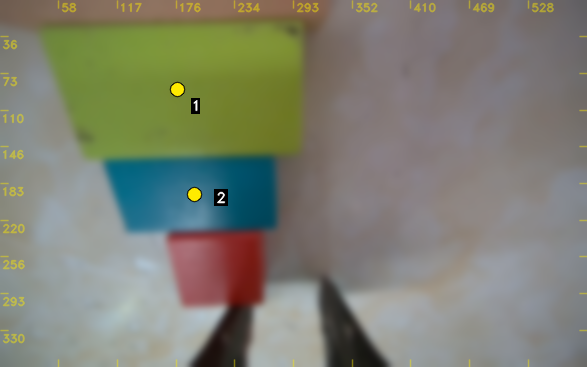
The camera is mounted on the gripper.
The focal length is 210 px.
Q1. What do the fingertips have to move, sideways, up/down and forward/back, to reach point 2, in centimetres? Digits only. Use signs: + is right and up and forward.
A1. -2.8, 5.6, -1.0

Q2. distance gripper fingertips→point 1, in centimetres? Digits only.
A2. 8.8

